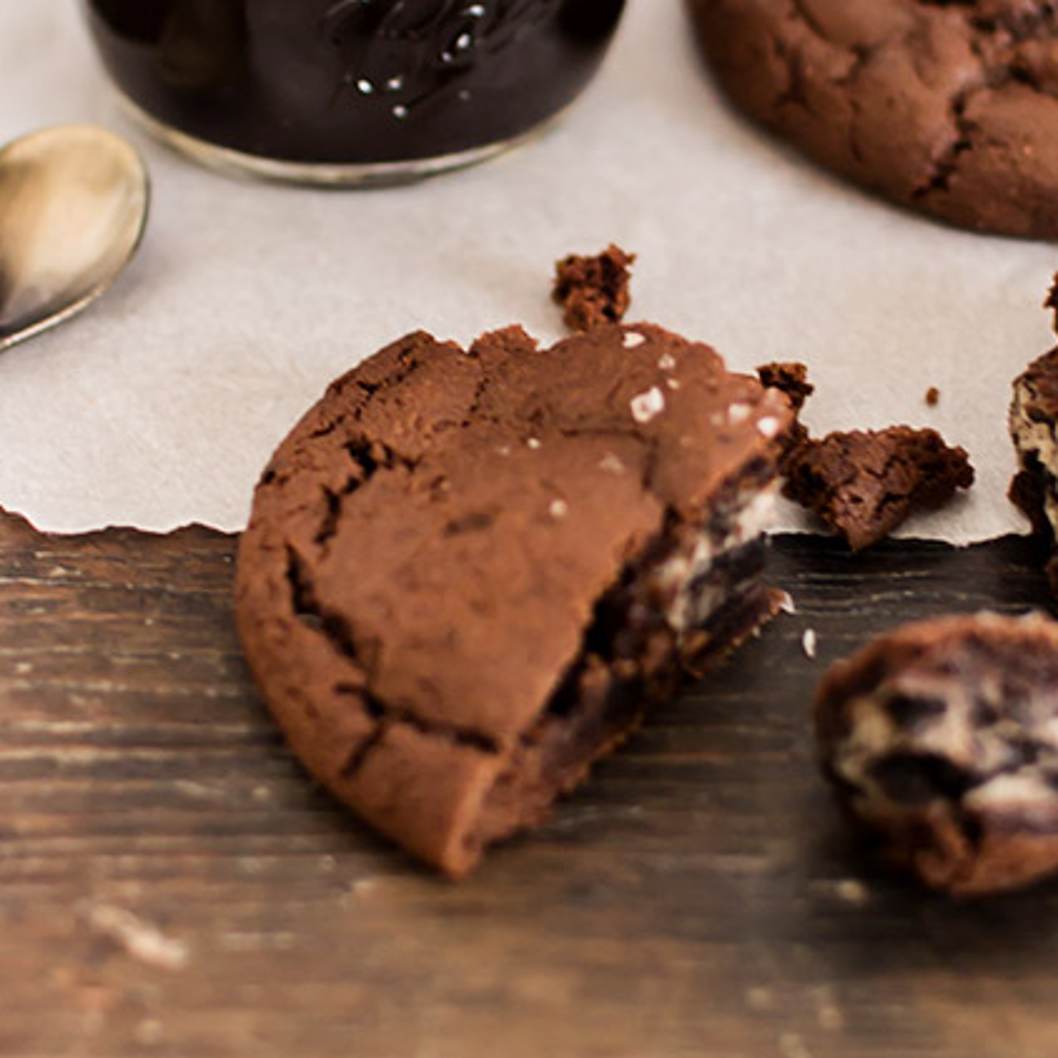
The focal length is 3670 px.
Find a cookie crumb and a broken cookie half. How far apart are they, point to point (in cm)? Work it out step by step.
Cookie crumb: pixel (974, 745), depth: about 32.1 cm
Broken cookie half: pixel (502, 565), depth: about 33.0 cm
Offset across the image: about 4.4 cm
Depth offset = 33.0 - 32.1 = 0.9 cm
Total distance = sqrt(offset across the image^2 + depth offset^2) = sqrt(4.4^2 + 0.9^2) = 4.5 cm
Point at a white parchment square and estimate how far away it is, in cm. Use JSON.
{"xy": [450, 239], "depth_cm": 39.0}
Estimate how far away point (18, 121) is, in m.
0.401
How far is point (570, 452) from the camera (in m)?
0.340
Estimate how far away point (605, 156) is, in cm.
40.3
